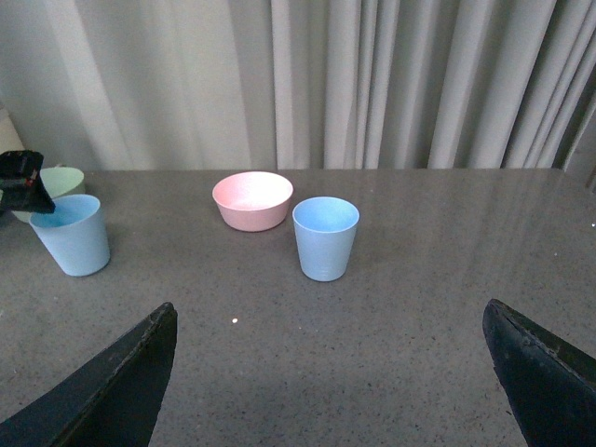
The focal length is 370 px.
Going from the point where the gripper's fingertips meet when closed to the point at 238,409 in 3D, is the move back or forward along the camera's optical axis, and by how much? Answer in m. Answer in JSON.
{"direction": "forward", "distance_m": 0.219}

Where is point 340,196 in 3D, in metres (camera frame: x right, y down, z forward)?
(0.073, -0.054, 0.645)

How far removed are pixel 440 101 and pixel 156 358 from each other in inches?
28.63

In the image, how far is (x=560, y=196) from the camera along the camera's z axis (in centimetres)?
64.7

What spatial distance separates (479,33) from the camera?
590 millimetres

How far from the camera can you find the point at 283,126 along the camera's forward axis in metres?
0.686

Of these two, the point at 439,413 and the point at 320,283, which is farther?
the point at 320,283

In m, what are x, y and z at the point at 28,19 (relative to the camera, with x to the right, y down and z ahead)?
(-0.441, -0.342, 0.602)

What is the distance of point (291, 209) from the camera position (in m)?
0.609

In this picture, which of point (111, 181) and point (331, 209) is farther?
point (111, 181)

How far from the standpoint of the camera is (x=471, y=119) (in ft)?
2.315

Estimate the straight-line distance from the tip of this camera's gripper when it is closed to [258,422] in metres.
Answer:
0.255

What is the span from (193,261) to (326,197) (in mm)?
196

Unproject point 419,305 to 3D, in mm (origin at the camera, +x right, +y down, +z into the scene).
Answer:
(139, 89, 424)

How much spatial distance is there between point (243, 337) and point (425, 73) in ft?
1.778

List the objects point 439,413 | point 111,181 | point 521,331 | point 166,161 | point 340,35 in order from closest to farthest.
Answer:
point 521,331 → point 439,413 → point 340,35 → point 111,181 → point 166,161

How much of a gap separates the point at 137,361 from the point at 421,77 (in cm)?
68.8

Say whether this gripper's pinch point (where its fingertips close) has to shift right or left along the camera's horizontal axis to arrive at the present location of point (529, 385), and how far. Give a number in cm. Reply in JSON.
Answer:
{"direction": "right", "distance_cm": 4.4}

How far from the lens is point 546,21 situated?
0.565 metres

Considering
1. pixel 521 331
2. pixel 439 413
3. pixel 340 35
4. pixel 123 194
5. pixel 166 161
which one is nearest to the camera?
pixel 521 331

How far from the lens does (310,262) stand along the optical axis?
0.442m

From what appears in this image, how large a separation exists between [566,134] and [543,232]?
273 millimetres

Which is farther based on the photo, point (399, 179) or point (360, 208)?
point (399, 179)

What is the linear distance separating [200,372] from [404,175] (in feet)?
1.746

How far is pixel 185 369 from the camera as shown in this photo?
0.352 m

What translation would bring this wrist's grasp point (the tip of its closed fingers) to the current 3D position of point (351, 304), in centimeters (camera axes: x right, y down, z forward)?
(5.3, 6.6, 32.5)

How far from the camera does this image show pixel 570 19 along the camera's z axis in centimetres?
56.2
